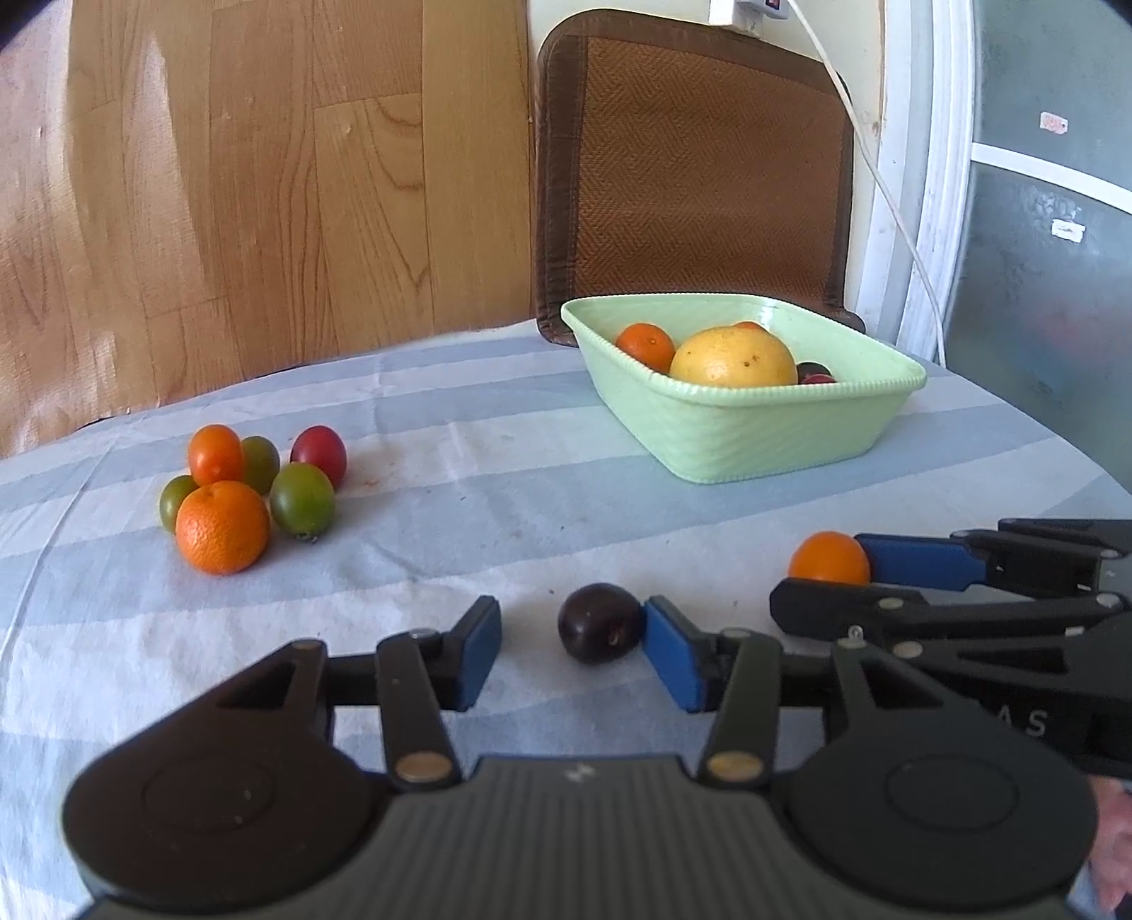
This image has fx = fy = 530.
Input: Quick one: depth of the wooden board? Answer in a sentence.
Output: Seen from the camera, the wooden board lies at a depth of 31.1 cm.
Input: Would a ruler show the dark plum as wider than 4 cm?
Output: no
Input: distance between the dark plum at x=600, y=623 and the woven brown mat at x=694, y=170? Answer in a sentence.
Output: The distance separating the dark plum and the woven brown mat is roughly 44.9 cm.
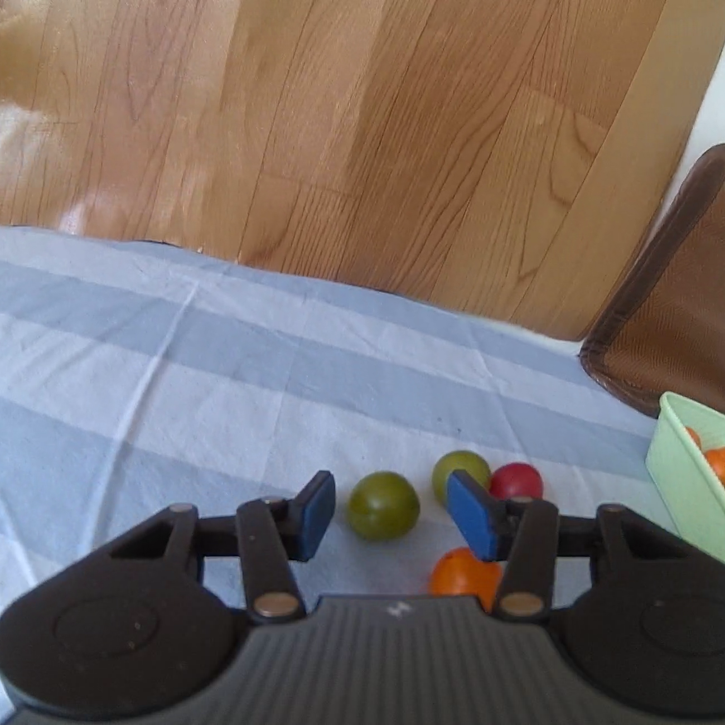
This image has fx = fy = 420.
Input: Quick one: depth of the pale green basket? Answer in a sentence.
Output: Seen from the camera, the pale green basket lies at a depth of 25.6 cm.
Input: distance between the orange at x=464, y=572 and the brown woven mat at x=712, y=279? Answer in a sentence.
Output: The distance separating the orange and the brown woven mat is roughly 44.6 cm.
